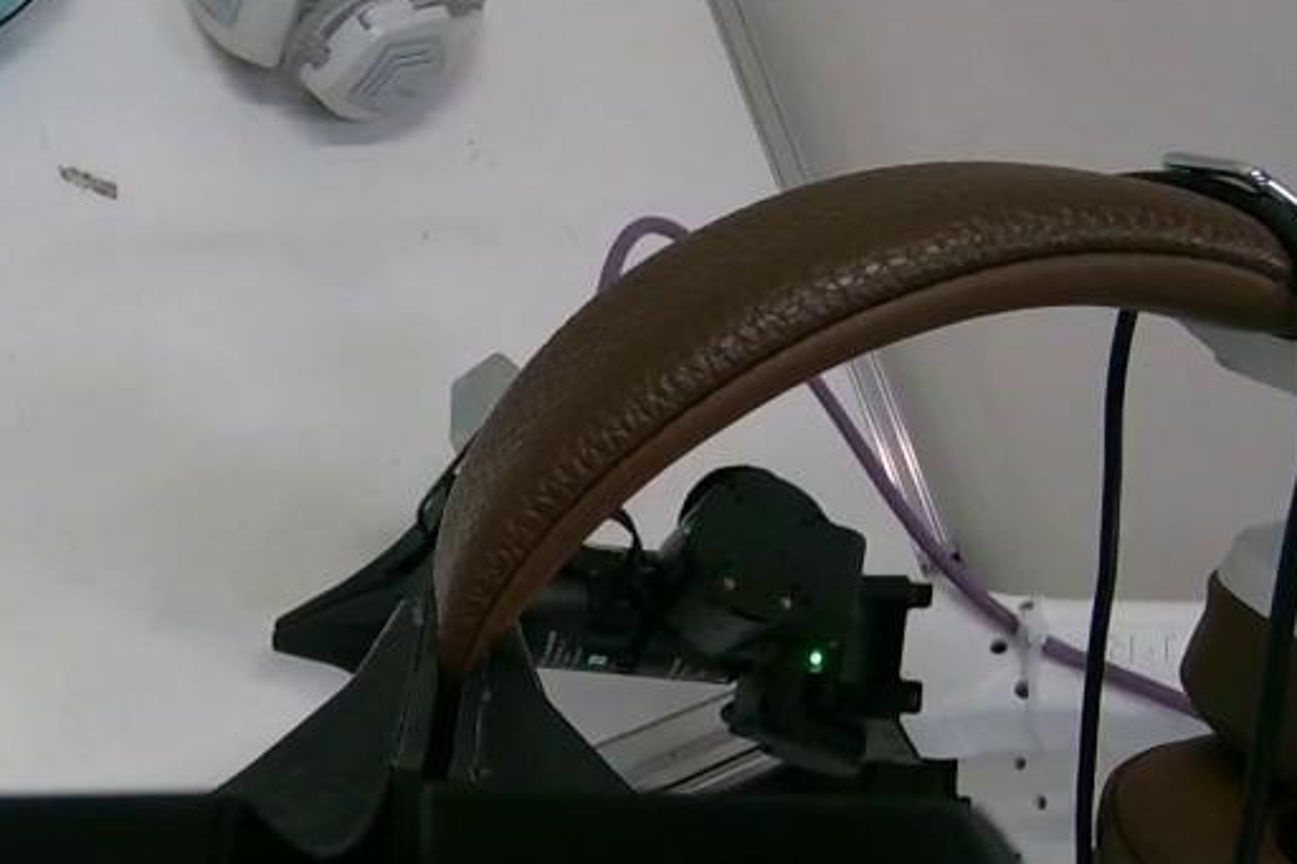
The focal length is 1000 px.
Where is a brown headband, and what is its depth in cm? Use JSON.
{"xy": [832, 257], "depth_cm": 10.3}
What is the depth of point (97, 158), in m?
0.552
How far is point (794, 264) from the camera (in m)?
0.104
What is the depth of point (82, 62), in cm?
56.4
